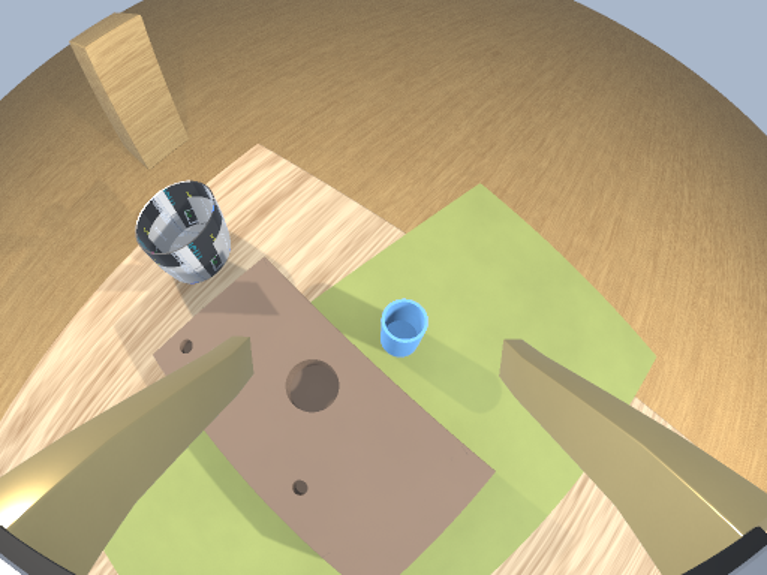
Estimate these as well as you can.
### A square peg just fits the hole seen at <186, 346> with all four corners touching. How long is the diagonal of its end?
Approx. 1 centimetre.

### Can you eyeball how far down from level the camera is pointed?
Approx. 64 degrees.

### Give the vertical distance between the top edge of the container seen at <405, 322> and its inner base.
Approx. 3 centimetres.

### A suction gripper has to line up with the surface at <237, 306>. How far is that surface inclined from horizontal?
Approx. 0 degrees.

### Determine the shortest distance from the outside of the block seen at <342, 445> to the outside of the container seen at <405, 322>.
Approx. 2 centimetres.

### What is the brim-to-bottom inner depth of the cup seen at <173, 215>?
Approx. 5 centimetres.

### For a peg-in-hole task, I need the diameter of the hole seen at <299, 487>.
Approx. 1 centimetre.

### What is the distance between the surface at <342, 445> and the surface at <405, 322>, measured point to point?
Approx. 11 centimetres.

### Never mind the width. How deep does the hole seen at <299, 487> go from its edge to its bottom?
Approx. 1 centimetre.

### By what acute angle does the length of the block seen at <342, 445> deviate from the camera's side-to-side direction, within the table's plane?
Approx. 43 degrees.

